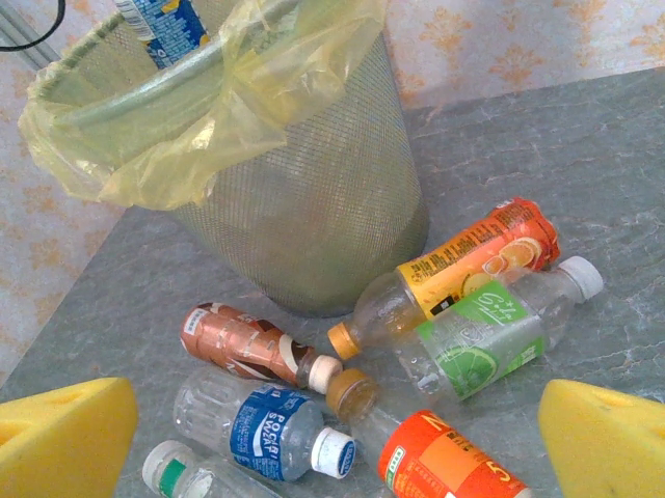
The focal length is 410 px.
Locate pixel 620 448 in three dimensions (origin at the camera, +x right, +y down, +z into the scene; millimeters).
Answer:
(49, 35, 69)

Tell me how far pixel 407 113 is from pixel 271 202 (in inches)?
14.23

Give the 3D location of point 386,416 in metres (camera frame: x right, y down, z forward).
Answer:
(0.035, 0.123, 0.290)

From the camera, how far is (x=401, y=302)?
33.2cm

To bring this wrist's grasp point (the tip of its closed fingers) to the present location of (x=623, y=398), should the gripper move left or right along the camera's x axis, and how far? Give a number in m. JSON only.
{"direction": "right", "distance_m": 0.057}

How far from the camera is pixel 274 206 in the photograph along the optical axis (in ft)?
0.945

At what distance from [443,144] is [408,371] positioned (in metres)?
0.315

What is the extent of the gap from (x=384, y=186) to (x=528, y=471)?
22.9 centimetres

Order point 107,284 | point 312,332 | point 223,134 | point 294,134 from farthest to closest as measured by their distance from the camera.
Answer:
1. point 107,284
2. point 312,332
3. point 294,134
4. point 223,134

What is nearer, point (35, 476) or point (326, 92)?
point (35, 476)

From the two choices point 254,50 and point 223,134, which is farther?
point 223,134

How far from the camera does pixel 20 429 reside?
6.9cm

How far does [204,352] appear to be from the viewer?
0.389 meters

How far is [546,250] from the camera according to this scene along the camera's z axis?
0.322 meters

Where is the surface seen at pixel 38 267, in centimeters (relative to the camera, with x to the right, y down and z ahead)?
(-50.7, 3.7, 68.5)

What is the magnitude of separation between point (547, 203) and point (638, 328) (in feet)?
0.464

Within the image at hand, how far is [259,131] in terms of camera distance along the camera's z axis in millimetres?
232

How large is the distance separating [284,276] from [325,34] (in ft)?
0.639

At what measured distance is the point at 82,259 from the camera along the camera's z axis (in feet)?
2.454

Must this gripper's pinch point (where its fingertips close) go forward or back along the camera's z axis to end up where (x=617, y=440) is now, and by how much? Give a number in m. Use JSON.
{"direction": "back", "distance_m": 0.023}

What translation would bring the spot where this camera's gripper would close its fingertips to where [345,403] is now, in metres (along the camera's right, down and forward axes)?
(0.006, 0.088, 0.222)

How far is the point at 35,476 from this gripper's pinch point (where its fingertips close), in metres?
0.056

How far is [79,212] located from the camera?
0.745 m

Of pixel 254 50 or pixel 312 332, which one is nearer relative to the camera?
pixel 254 50

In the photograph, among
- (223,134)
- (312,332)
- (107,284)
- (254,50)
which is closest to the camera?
(254,50)

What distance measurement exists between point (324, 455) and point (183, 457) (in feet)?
0.437

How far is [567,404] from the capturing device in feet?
0.275
